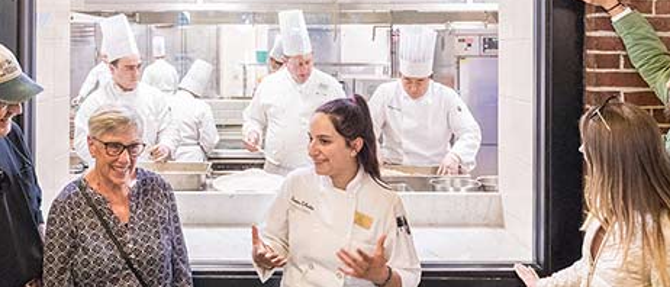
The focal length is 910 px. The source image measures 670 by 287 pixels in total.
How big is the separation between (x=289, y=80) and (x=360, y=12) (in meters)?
1.31

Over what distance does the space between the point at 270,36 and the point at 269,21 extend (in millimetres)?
124

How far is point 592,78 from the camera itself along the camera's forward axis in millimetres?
3540

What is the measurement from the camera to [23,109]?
3.56m

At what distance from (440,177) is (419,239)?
83 centimetres

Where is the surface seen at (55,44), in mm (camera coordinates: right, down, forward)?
(-1283, -458, 4142)

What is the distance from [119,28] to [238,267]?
7.65ft

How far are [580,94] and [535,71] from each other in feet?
0.73

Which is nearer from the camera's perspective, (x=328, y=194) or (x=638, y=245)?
(x=638, y=245)

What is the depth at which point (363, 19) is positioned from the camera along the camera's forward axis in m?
7.00

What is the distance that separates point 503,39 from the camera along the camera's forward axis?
458 cm

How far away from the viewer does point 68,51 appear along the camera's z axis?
4.45 m

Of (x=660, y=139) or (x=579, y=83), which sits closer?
(x=660, y=139)

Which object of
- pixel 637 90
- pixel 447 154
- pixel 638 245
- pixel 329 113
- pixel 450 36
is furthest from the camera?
pixel 450 36

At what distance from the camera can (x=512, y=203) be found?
4440 millimetres

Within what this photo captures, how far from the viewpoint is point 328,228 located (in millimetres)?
3008

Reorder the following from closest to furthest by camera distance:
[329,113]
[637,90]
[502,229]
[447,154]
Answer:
[329,113] → [637,90] → [502,229] → [447,154]

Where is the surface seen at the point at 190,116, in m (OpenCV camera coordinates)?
(-1.04, -0.19, 6.52)

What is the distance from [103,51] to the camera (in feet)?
18.5

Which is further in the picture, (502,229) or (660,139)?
(502,229)

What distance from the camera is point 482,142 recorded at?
6.36 meters

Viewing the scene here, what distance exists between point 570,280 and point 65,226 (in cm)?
164

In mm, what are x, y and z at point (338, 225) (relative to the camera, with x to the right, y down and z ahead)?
(12, 271, 3006)
